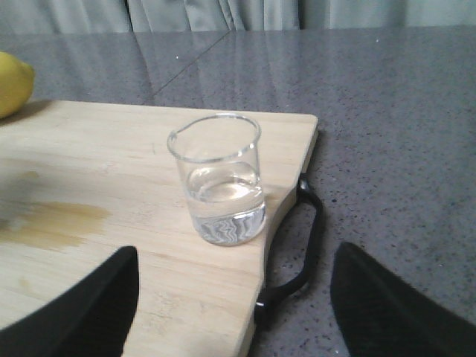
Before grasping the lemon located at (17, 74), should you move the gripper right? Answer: No.
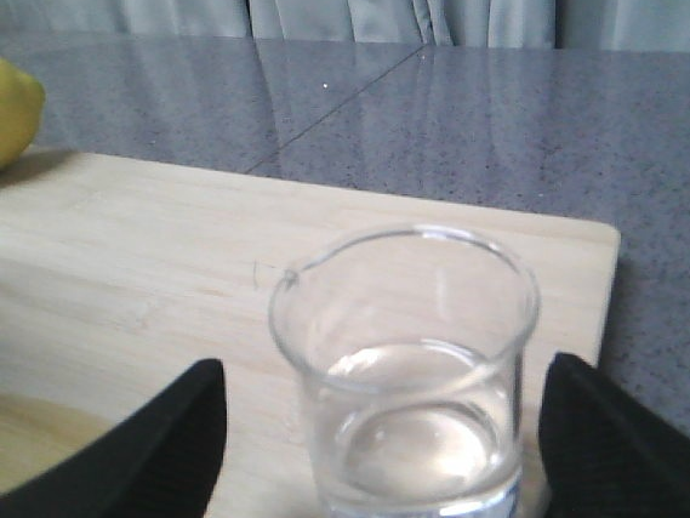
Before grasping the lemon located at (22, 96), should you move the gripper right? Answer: No.
